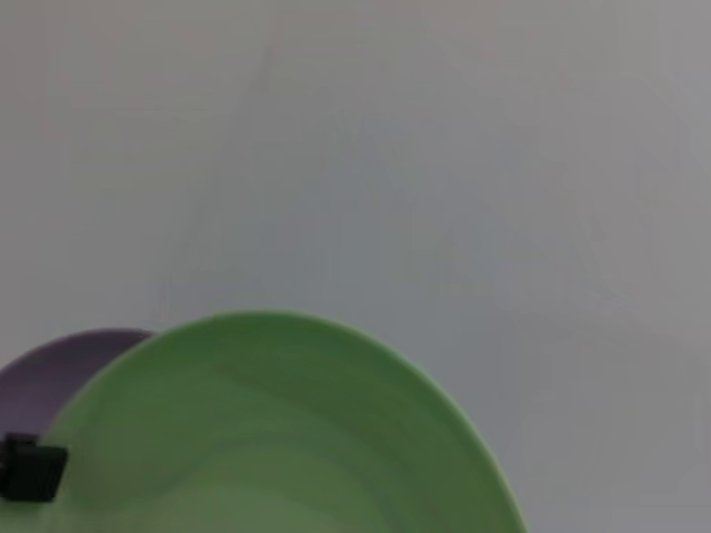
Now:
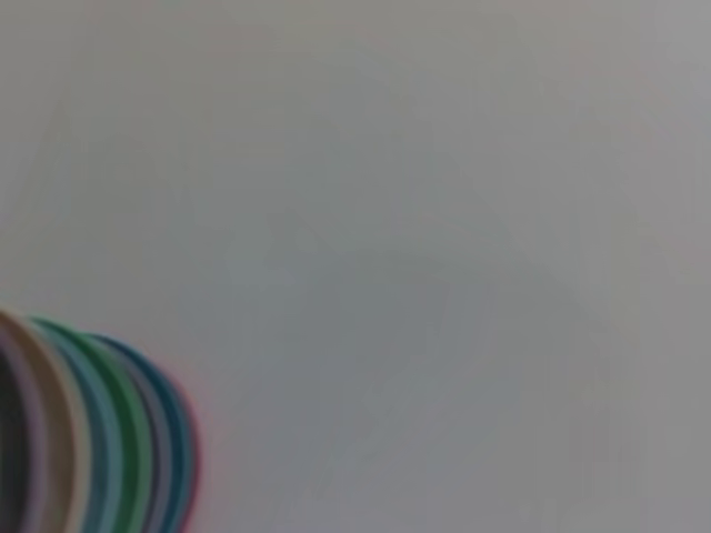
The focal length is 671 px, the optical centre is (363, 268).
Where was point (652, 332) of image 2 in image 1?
out of view
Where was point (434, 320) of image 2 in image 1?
[590, 387]
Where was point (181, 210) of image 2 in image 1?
[350, 256]
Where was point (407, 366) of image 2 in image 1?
[559, 430]
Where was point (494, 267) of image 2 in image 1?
[655, 341]
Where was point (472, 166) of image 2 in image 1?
[638, 238]
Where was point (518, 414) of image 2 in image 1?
[670, 490]
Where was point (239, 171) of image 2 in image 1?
[406, 224]
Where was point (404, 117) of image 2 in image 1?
[571, 184]
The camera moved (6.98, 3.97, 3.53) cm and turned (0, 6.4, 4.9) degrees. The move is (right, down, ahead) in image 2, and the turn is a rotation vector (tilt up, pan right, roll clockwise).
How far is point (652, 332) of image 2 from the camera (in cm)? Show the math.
In image 1: out of view, so can't triangulate
Depth ≈ 48.4 cm
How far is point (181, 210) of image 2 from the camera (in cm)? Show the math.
In image 1: (350, 256)
Lens distortion: small
Corrected for the turn = (350, 256) rotated by (0, -6.4, -4.9) degrees = (274, 260)
Parallax in x = 274 - 181 = 93 px
Pixels from centre = 274 - 363 = -89 px
Depth = (focal length * move right - pixels from centre * move ahead) / parallax = (671 * 6.98 - (-89) * 3.53) / 93 = (4683.58 - (-314.17)) / 93 = 4997.75 / 93 = 53.7 cm
